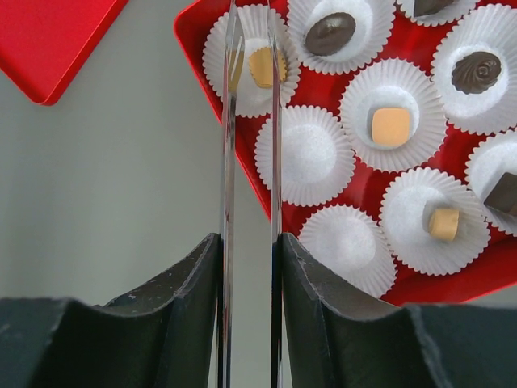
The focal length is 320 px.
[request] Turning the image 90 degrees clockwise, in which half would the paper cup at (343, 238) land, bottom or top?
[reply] Bottom
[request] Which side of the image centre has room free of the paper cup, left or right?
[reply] Left
